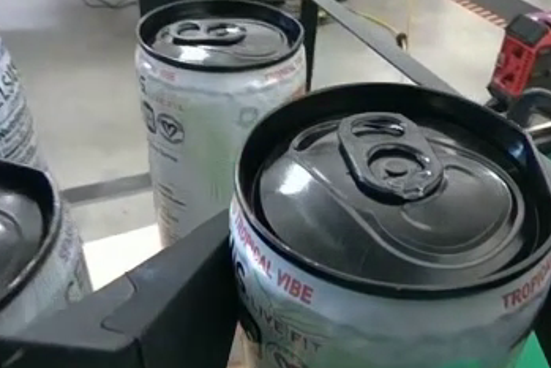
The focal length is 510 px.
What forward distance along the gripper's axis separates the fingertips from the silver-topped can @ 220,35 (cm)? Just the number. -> 7.4
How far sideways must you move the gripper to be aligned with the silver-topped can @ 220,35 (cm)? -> 4.8 left
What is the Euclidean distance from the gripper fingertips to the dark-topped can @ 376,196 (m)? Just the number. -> 0.029
